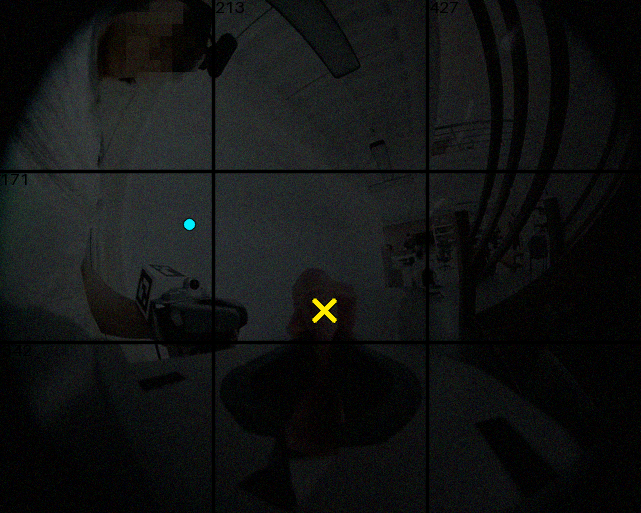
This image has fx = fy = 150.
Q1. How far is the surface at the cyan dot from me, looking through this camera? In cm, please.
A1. About 43.2 centimeters

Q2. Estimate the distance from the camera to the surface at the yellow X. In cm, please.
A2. About 9.8 centimeters

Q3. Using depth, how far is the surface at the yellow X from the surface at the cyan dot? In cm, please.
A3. About 59.9 centimeters

